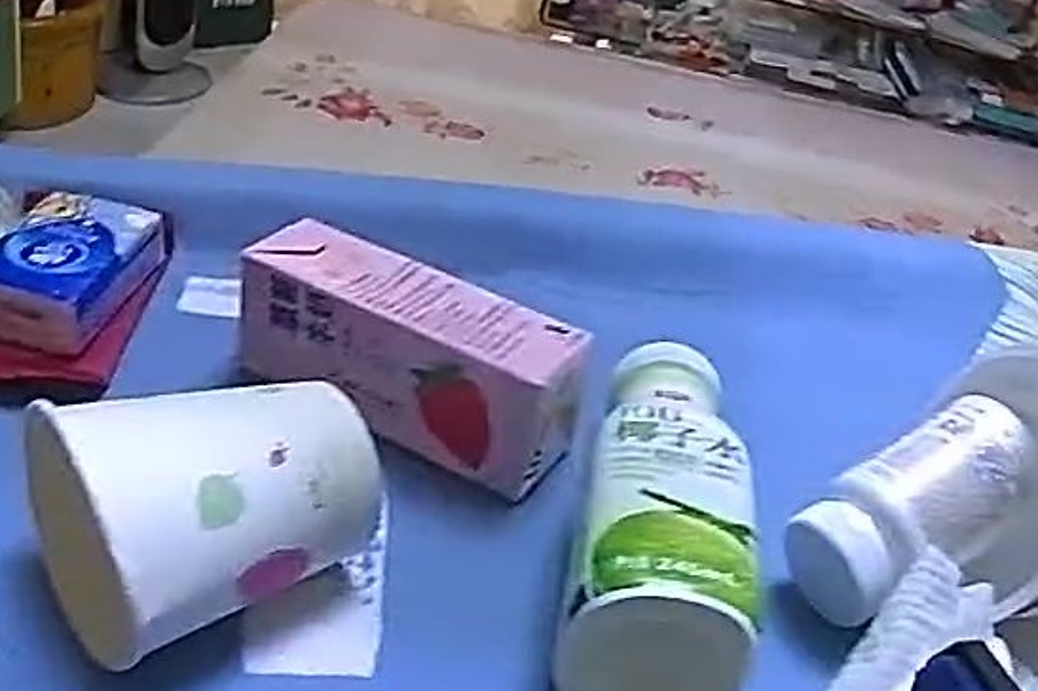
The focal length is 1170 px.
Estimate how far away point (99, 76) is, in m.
2.40
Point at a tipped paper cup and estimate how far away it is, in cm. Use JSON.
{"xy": [188, 515], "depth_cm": 29.0}
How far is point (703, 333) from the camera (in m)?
0.48
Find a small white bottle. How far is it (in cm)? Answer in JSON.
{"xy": [902, 515], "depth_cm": 33.2}
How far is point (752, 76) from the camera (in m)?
2.50
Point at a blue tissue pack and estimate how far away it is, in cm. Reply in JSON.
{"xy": [59, 268], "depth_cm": 41.5}
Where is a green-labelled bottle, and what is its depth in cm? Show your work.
Position in the image: (661, 551)
Opposite edges: (582, 527), (759, 560)
Size in the image = √((759 - 582)² + (560 - 527)²) = 180 px
Physical size ≈ 4.8 cm
Depth = focal length · physical size / size in the image = 1170 · 4.8 / 180 = 31.2 cm
